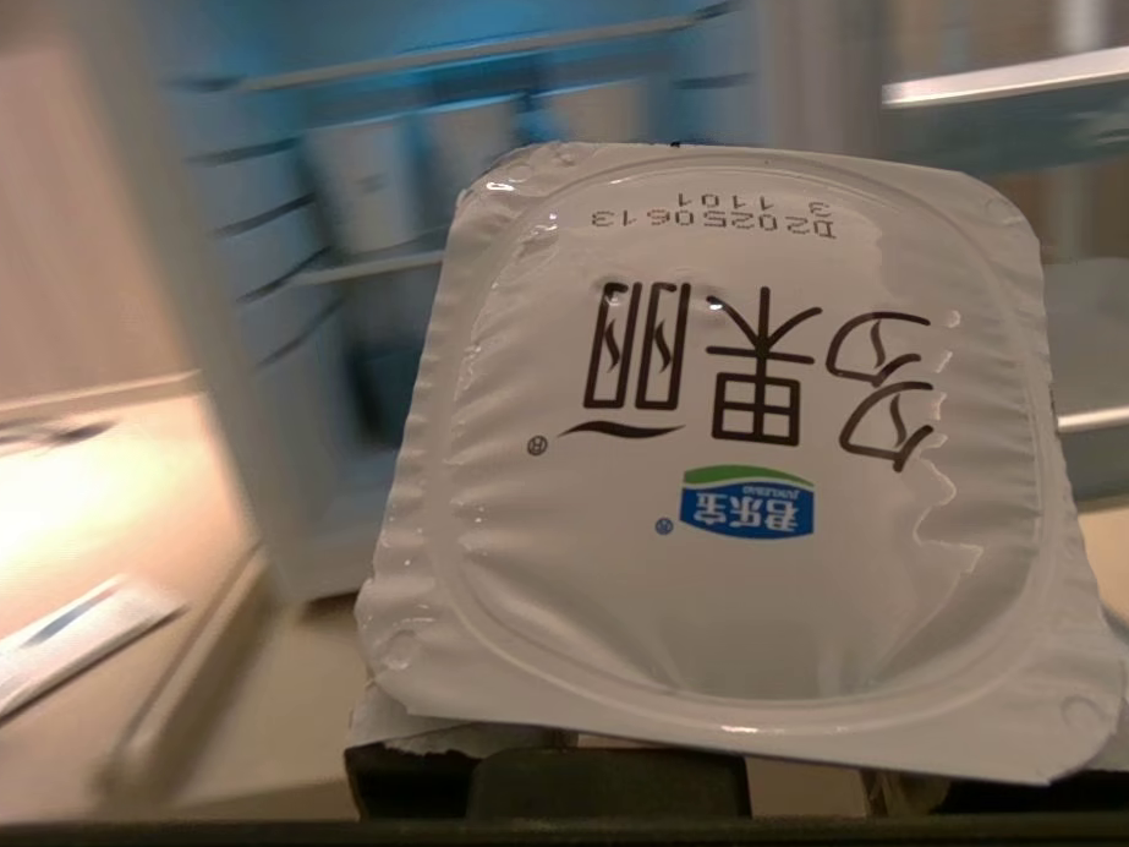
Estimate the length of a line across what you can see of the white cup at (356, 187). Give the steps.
Actual size: about 6.4 cm
Opposite edges: (324, 193), (415, 178)
Size in the image = sqrt((415 - 324)^2 + (193 - 178)^2) = 92 px
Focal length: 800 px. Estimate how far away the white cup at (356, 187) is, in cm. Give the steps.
Depth = focal length * actual size / size in the image = 800 * 6.4 / 92 = 55.7 cm
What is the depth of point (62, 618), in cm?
55.7
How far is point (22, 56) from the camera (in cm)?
87.3
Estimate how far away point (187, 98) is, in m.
0.435
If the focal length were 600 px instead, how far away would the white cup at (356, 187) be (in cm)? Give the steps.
Depth = focal length * actual size / size in the image = 600 * 6.4 / 92 = 41.7 cm
